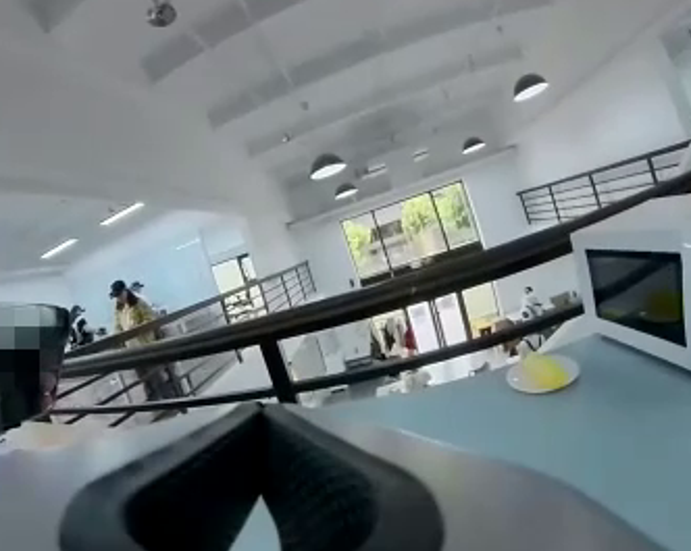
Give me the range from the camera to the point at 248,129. ~478 cm
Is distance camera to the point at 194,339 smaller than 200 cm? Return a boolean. True
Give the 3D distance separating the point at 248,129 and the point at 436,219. ~454 cm
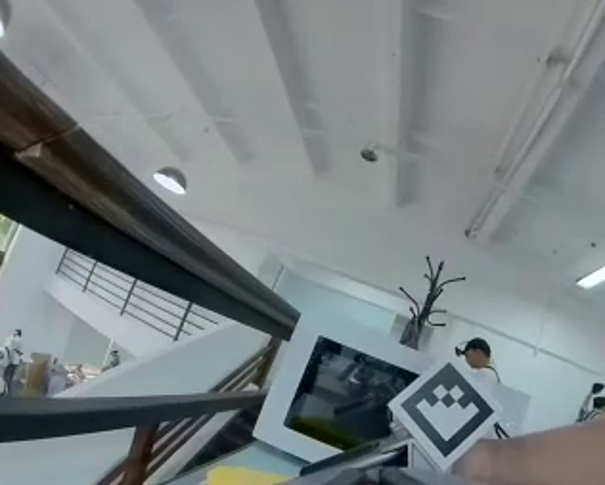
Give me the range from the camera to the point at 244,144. ~538 cm
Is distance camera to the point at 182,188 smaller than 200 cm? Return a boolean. False
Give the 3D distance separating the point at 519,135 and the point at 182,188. ~415 cm
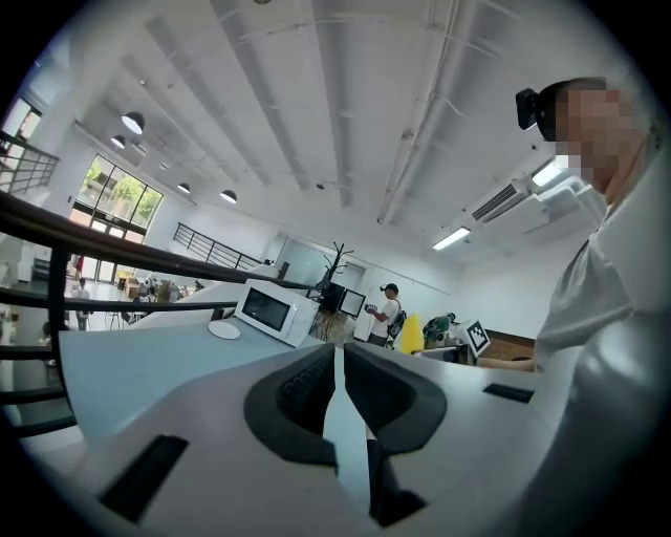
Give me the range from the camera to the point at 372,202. ~406 cm
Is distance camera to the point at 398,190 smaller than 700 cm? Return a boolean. True
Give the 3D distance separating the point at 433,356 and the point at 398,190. ~325 cm
